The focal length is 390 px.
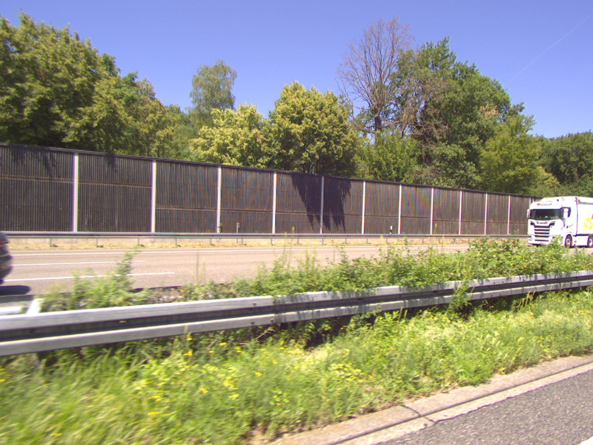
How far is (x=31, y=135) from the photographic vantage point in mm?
20566

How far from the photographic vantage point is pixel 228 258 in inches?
539

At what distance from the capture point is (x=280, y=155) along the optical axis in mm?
31352

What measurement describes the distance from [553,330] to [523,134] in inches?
1712

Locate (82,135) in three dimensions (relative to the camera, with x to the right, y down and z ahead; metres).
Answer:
(-12.85, -4.97, 23.05)

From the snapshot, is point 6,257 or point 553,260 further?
point 553,260

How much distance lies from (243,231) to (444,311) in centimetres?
1876

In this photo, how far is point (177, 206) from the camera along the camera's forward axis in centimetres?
2344

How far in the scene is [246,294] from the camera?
396 cm

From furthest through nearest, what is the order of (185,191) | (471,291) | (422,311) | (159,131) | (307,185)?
(159,131) > (307,185) > (185,191) > (471,291) > (422,311)

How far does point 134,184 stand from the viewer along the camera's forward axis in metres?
22.1

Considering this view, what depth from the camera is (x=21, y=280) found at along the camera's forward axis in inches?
251

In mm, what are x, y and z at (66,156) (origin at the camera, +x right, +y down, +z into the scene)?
(-12177, -3343, 20384)

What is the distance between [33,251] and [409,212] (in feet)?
101

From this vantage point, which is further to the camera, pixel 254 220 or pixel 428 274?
pixel 254 220

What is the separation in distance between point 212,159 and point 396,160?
15.9 metres

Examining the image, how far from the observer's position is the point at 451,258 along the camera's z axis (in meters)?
6.00

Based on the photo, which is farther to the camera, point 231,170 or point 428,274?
point 231,170

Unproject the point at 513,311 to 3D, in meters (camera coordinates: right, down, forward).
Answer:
(3.41, 1.35, 6.10)

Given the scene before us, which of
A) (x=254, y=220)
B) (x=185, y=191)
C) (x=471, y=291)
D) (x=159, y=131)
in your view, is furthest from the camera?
(x=159, y=131)

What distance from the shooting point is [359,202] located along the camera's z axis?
101 ft

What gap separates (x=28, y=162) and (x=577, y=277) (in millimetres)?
22876

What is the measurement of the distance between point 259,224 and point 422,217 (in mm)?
16142
